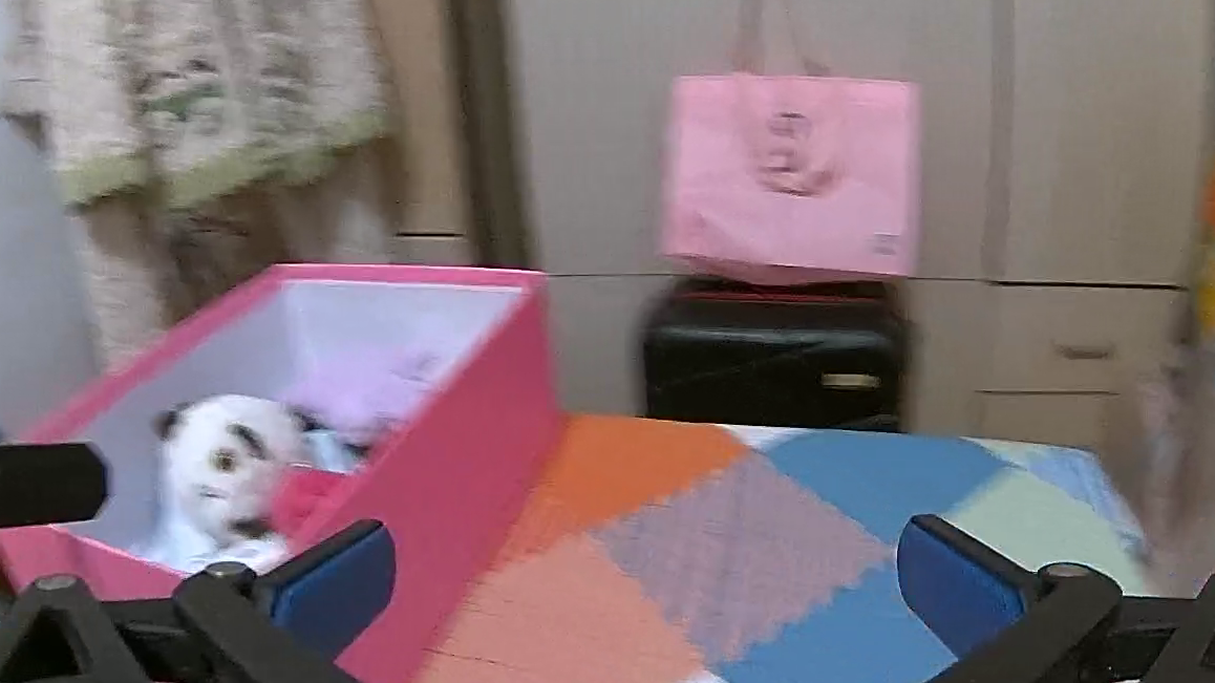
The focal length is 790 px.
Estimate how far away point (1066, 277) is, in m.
1.069
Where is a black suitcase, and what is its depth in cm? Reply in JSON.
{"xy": [728, 353], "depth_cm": 97.0}
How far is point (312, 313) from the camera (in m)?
0.515
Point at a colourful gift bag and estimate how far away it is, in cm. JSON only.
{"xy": [792, 177], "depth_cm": 96.7}
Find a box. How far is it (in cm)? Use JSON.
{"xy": [448, 481], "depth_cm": 34.8}
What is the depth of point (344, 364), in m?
0.528
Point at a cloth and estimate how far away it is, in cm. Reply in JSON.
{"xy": [210, 83], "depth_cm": 90.4}
